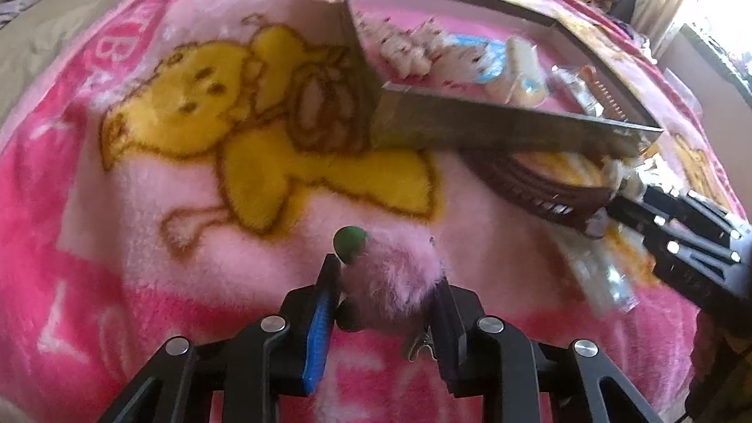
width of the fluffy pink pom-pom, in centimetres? 3.1
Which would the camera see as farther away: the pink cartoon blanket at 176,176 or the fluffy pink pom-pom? pink cartoon blanket
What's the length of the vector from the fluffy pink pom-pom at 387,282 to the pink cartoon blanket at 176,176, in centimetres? 11.3
